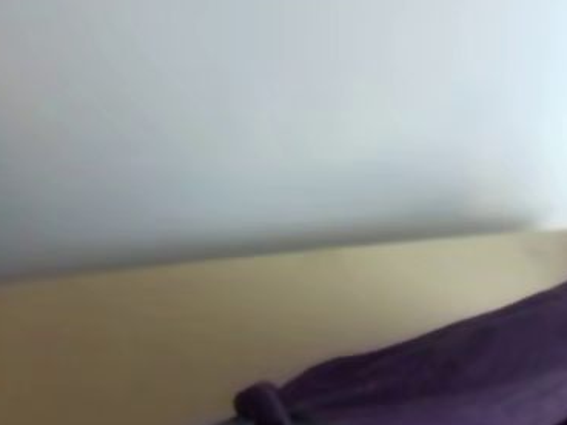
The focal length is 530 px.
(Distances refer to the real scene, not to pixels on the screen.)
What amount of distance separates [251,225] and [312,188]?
0.288 feet

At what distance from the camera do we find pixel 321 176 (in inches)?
25.81

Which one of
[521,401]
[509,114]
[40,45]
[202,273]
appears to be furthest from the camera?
[509,114]

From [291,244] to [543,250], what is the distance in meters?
0.344

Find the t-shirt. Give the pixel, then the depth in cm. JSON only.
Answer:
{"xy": [490, 387], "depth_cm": 19.8}

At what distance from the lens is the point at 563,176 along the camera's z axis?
0.832 m

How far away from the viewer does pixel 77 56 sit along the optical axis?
18.11 inches

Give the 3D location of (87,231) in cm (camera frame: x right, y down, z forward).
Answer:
(-22.4, 1.8, 57.9)

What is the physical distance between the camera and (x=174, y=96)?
0.523m

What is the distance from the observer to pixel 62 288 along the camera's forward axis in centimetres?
46.4

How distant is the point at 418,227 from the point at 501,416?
595 mm

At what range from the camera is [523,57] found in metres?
0.643

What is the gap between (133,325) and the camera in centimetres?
44.5

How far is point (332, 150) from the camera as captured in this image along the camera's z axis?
25.00 inches

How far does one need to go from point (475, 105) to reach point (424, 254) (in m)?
0.226

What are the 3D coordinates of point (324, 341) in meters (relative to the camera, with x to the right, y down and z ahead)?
(0.037, 0.116, 0.469)

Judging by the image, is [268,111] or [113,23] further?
[268,111]

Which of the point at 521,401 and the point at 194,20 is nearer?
the point at 521,401
